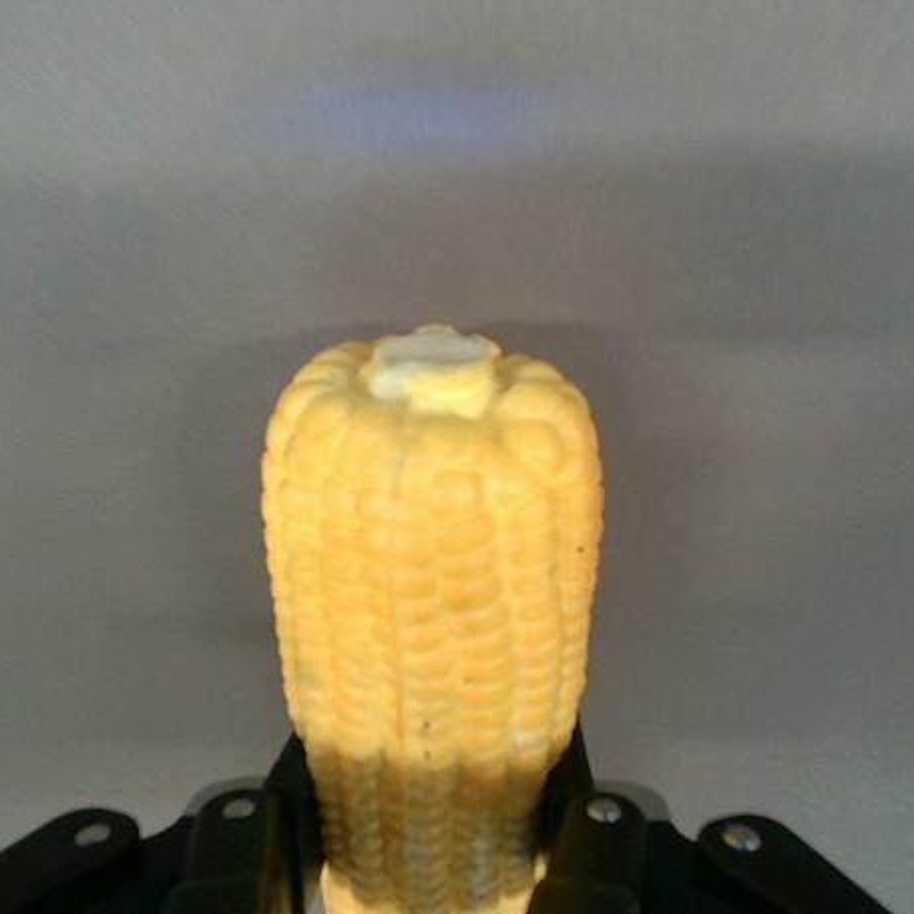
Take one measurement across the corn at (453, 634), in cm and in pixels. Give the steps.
True size ≈ 4.5 cm
Endpoints: (278, 634), (587, 634)
Apparent size = 587 - 278 = 309 px
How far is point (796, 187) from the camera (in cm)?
12.9
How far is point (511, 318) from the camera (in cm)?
13.8
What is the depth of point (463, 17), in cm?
11.9
